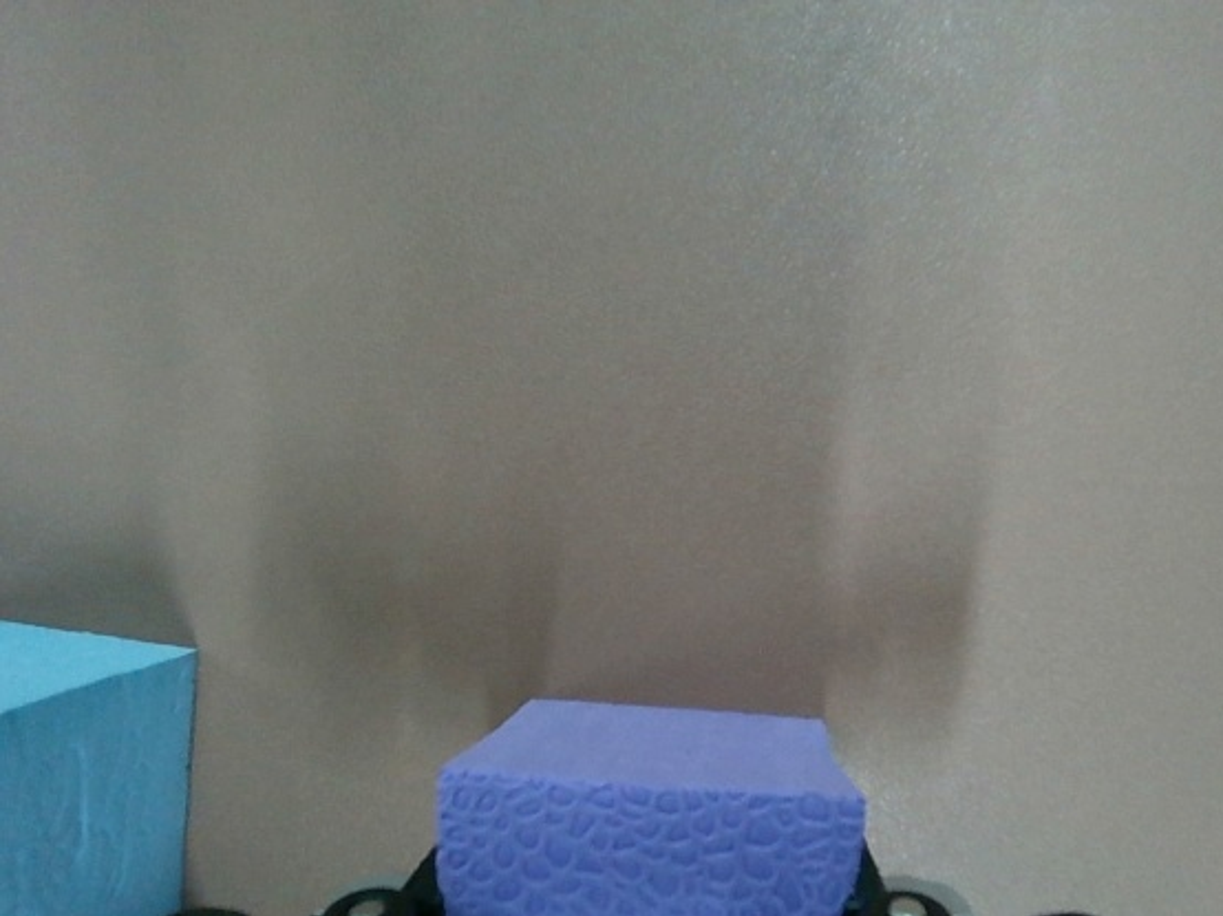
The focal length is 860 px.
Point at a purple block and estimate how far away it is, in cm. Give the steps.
Position in the image: (650, 861)
Edge pixels: (440, 879), (853, 879)
Size in the image = 853 − 440 = 413 px
Physical size ≈ 5.4 cm
Distance from the camera = focal length × physical size / size in the image = 860 × 5.4 / 413 = 11.2 cm
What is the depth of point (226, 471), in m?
0.172
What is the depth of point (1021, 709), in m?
0.171
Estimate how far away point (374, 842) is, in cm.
17.7
